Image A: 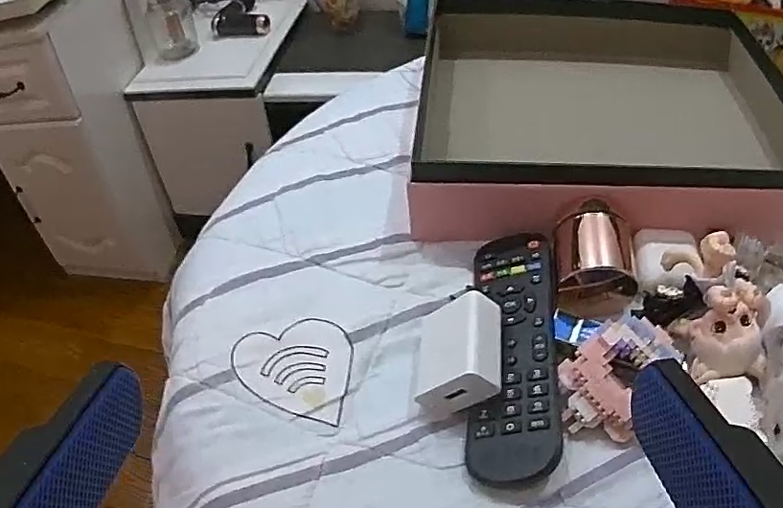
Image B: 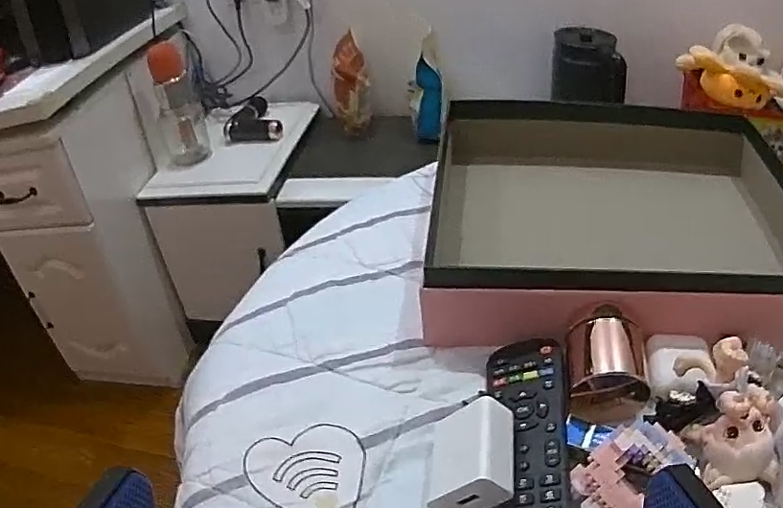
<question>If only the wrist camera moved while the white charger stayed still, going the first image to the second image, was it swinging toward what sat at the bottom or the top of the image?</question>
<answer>The top.</answer>
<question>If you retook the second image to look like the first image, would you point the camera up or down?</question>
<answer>Down.</answer>
